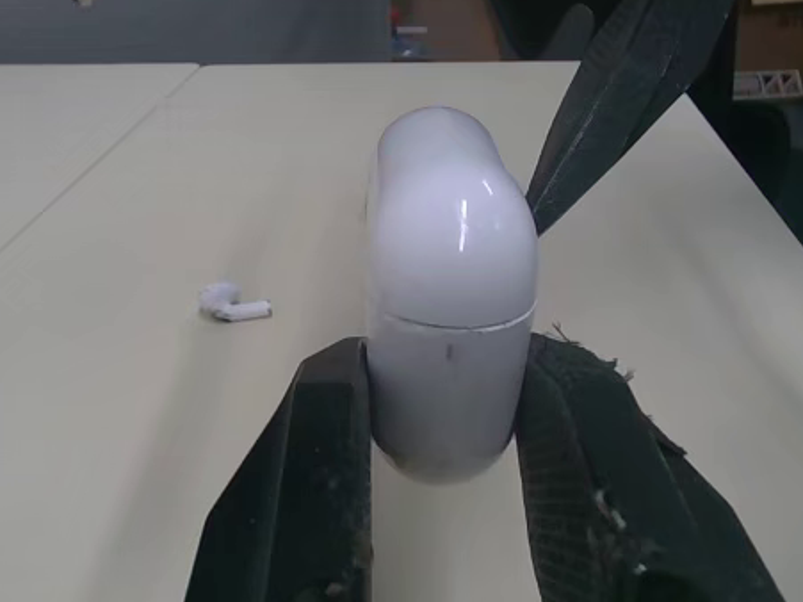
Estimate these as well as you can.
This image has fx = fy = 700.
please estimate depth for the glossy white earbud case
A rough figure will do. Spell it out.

three inches

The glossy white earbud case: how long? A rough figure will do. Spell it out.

two inches

